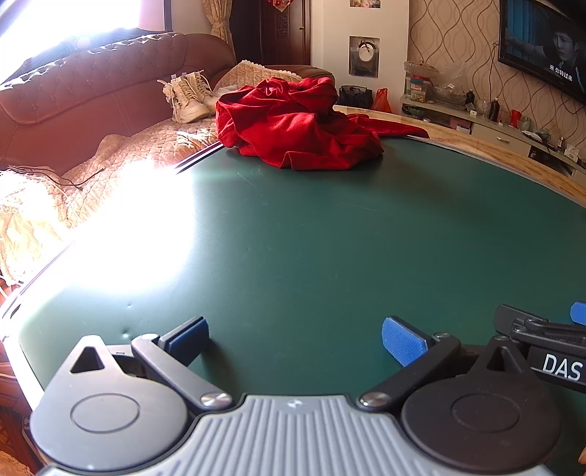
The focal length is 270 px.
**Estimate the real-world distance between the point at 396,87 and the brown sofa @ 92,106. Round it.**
2.04m.

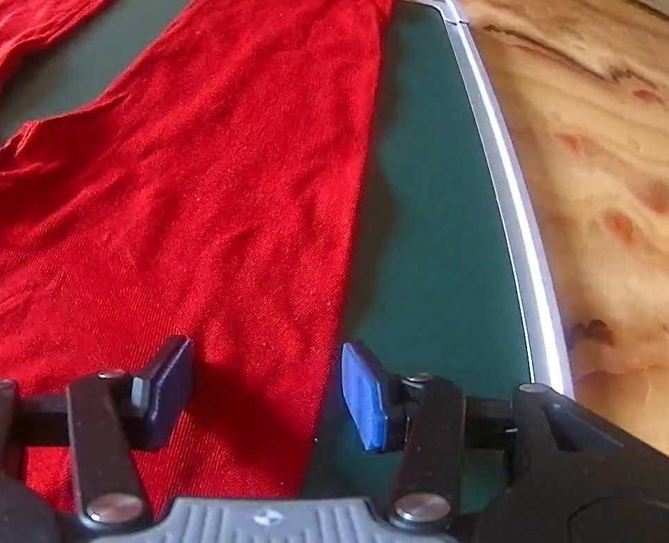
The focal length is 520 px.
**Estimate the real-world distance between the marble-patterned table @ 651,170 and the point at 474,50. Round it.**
0.15m.

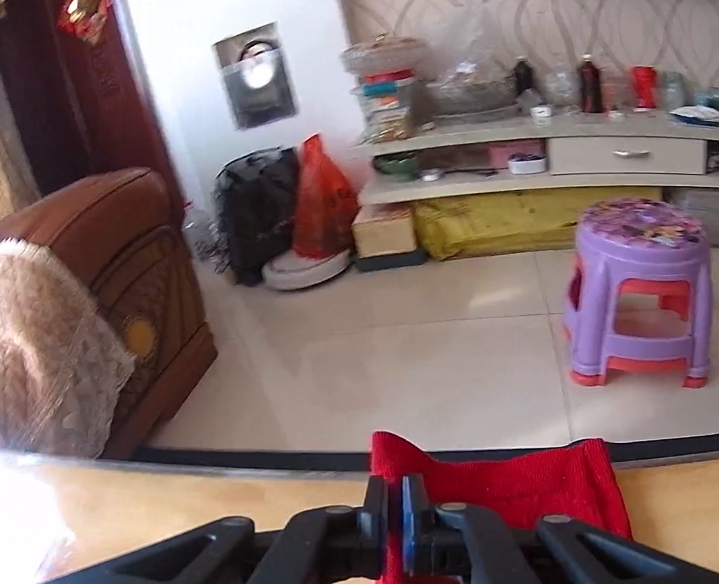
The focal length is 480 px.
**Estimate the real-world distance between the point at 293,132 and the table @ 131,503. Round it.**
1.56m.

